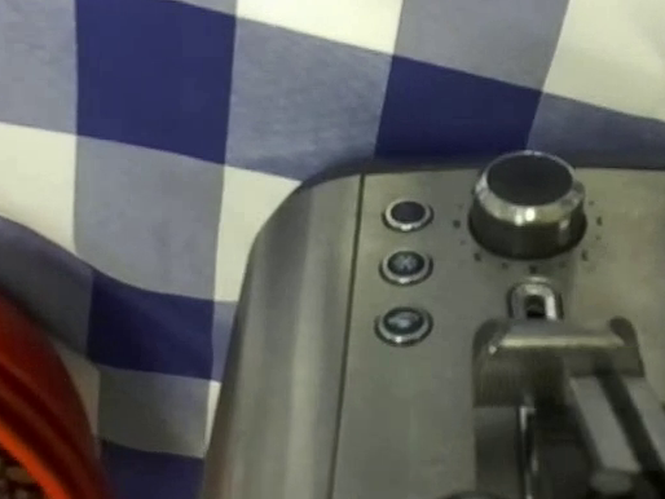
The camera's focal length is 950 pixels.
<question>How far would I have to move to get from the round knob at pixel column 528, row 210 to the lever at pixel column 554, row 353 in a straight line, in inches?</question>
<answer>Best guess: 1.7 in.</answer>
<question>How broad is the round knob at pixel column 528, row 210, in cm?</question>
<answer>It's about 2.5 cm across.</answer>
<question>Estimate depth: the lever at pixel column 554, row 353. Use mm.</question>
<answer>It's 169 mm away.</answer>
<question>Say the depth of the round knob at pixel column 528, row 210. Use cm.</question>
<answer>The depth is 20.1 cm.</answer>
